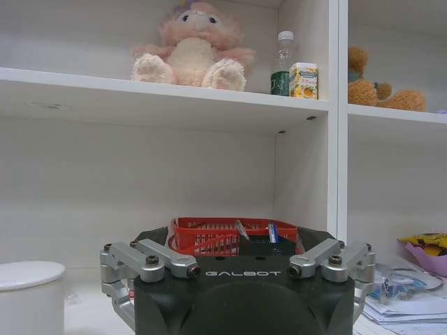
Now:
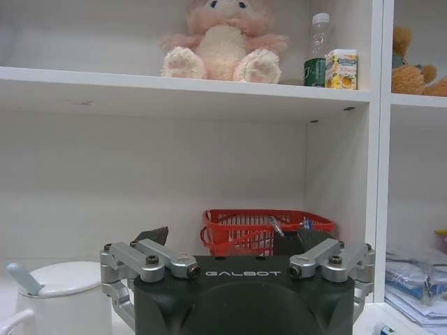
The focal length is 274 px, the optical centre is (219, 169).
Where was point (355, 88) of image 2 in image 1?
[316, 99]
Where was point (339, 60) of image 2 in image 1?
[300, 72]
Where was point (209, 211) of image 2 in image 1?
[177, 219]
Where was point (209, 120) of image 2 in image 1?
[180, 129]
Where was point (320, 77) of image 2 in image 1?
[285, 88]
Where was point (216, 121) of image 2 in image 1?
[187, 130]
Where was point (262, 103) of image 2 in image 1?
[229, 110]
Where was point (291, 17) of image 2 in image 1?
[260, 35]
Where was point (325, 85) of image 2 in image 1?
[289, 95]
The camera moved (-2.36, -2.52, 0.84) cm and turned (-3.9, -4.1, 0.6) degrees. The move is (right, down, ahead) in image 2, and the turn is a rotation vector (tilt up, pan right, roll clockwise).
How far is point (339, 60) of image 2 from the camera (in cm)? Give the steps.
Match in image 1: (300, 72)
Lens distortion: small
With the camera's turn undone = (300, 72) rotated by (3.9, 4.1, -0.6) degrees = (323, 47)
Shift in x = 323 − 339 = -16 px
Pixels from centre = 323 − 219 = 104 px
Depth = (focal length × move right − pixels from centre × move ahead) ÷ shift = (274 × (-2.36) − 104 × 0.84) ÷ (-16) = (-646.64 − 87.36) ÷ (-16) = -734 ÷ (-16) = 45.9 cm
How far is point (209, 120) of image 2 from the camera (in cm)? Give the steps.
Match in image 1: (180, 129)
Lens distortion: small
With the camera's turn undone = (180, 129) rotated by (3.9, 4.1, -0.6) degrees = (199, 110)
Shift in x = 199 − 209 = -10 px
Pixels from centre = 199 − 219 = -20 px
Depth = (focal length × move right − pixels from centre × move ahead) ÷ shift = (274 × (-2.36) − (-20) × 0.84) ÷ (-10) = (-646.64 − (-16.8)) ÷ (-10) = -629.84 ÷ (-10) = 63.0 cm
